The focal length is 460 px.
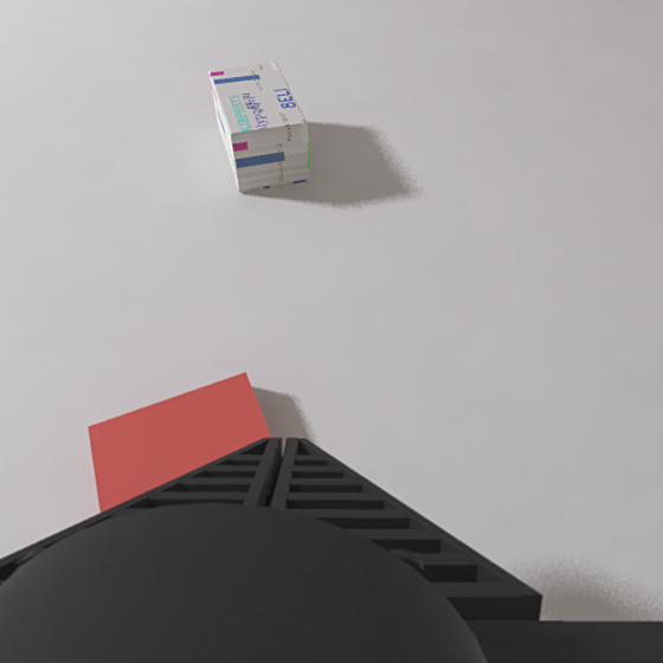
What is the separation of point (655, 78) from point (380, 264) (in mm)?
269

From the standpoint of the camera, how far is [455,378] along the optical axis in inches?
6.73

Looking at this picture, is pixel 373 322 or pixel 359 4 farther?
pixel 359 4

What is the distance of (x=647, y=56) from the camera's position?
335 mm

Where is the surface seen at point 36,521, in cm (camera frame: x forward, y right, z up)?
(13.8, -8.8, -5.7)

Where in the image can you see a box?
(261,127)

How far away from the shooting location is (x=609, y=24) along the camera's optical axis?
1.202ft

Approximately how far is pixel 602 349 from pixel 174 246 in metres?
0.184

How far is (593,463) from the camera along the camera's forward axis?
0.153 m

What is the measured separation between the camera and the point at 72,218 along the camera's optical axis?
0.215m

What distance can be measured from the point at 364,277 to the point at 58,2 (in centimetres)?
36.2

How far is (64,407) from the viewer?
0.159m

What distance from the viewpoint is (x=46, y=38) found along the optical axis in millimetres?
322

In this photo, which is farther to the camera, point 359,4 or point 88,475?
point 359,4

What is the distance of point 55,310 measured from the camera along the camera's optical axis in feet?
0.603

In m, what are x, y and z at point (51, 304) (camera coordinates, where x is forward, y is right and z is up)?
(0.185, -0.113, 0.011)

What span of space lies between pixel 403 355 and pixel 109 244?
139 millimetres

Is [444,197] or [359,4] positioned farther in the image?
[359,4]
